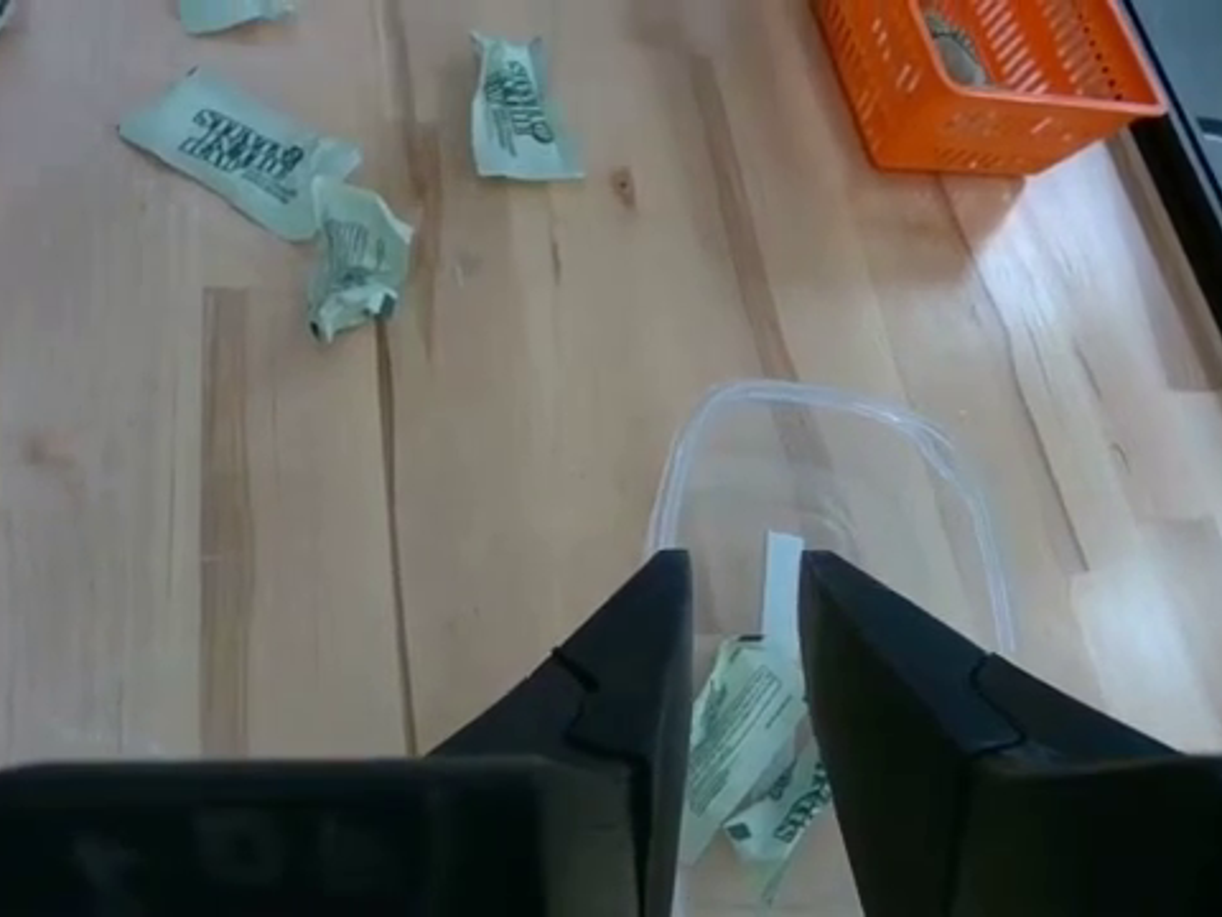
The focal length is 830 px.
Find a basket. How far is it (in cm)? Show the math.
Position in the image: (940, 131)
Edge pixels: (843, 87), (1157, 87)
Span in pixels = 1157 - 843 = 314 px
Physical span: about 12.1 cm
Depth = focal length * physical span / span in pixels = 830 * 12.1 / 314 = 32.0 cm
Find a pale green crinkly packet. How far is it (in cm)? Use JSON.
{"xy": [365, 240], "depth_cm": 23.1}
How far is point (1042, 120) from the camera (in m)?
0.310
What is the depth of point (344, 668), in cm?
20.0
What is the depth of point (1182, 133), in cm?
39.0
